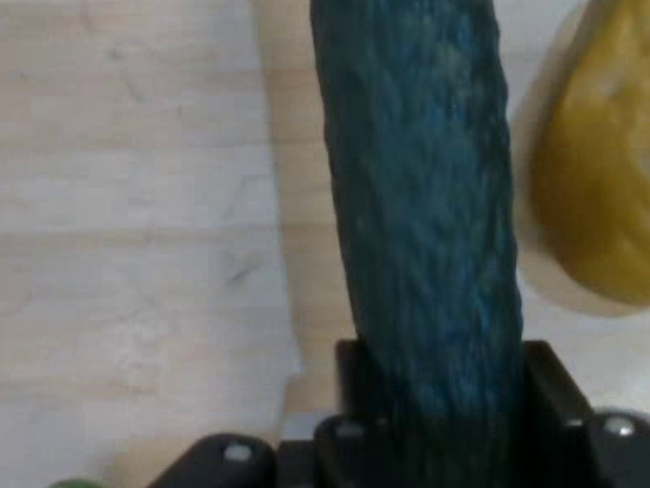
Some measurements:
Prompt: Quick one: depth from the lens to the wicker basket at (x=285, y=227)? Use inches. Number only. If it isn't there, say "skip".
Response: skip

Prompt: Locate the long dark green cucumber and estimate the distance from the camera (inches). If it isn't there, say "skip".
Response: (x=418, y=162), 6.4in

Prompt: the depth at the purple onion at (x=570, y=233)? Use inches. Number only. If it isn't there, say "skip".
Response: skip

